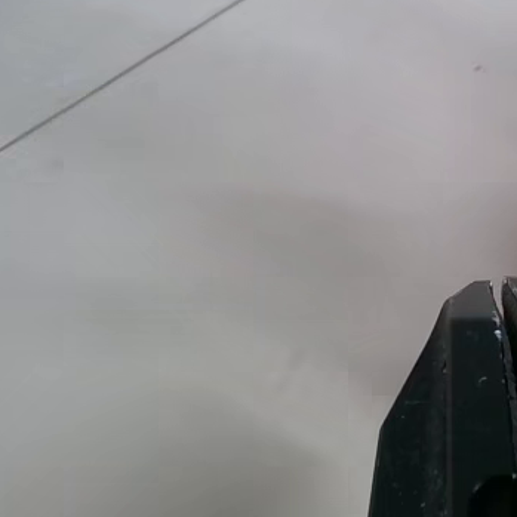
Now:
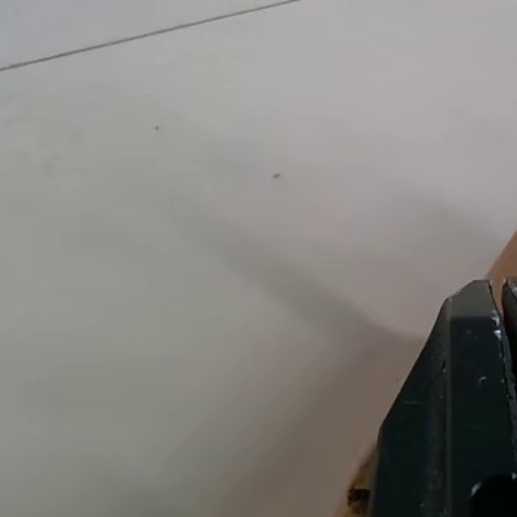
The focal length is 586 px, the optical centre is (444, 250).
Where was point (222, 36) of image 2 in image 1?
out of view
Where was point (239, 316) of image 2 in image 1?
[501, 190]
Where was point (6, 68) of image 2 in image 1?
[225, 3]
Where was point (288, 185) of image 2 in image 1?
[488, 71]
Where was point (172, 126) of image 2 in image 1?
[374, 32]
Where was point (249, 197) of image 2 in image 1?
[463, 87]
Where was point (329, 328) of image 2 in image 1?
out of view
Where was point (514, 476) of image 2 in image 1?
on the gripper
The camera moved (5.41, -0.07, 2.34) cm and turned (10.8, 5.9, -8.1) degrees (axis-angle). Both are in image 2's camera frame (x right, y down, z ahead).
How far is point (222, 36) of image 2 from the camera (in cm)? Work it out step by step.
In image 1: out of view, so can't triangulate
Depth by eye ≈ 25.1 cm
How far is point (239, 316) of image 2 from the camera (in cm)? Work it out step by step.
In image 1: (501, 190)
Lens distortion: small
Corrected for the turn = (501, 190) rotated by (-10.8, -5.9, 8.1) degrees = (441, 305)
Disparity in x = 441 − 239 = 202 px
Pixels from centre = 441 − 444 = -3 px
Depth = (focal length × move right − pixels from centre × move ahead) ÷ disparity = (586 × 5.41 − (-3) × 2.34) ÷ 202 = (3170.26 − (-7.02)) ÷ 202 = 3177.28 ÷ 202 = 15.7 cm
